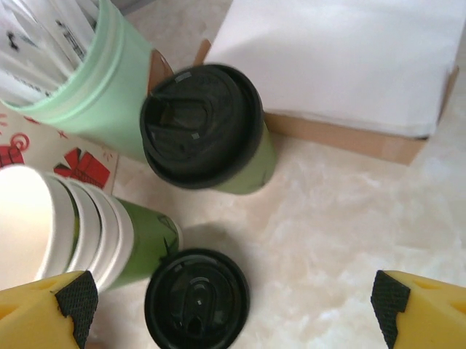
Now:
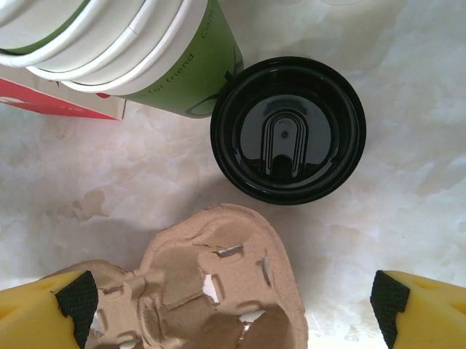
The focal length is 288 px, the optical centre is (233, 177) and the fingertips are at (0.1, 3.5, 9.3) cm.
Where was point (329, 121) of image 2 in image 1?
[228, 290]
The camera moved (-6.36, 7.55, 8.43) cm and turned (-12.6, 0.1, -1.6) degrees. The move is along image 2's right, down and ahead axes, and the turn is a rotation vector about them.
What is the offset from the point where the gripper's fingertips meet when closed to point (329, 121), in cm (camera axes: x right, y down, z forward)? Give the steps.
Same point in image 1: (228, 290)
Lens distortion: small
With the camera's turn undone = (228, 290) rotated by (12.6, -0.1, 1.6) degrees = (226, 222)
Parallax in x = 226 - 329 = -103 px
Pixels from centre = 226 - 233 = -7 px
Depth = (focal length * move right - pixels from centre * move ahead) / parallax = (288 * (-6.36) - (-7) * 8.43) / (-103) = (-1831.68 - (-59.01)) / (-103) = -1772.67 / (-103) = 17.2 cm
Right of the camera = (x - centre x) * depth / focal length = (329 - 233) * 17.2 / 288 = 5.7 cm
Down from the camera = (y - centre y) * depth / focal length = (121 - 177) * 17.2 / 288 = -3.3 cm
Offset = (right, down, depth) - fingertips = (5.7, -3.3, 17.2) - (0.1, 3.5, 9.3) = (5.6, -6.8, 7.9) cm
If I closed now, would that point be between the fingertips? no
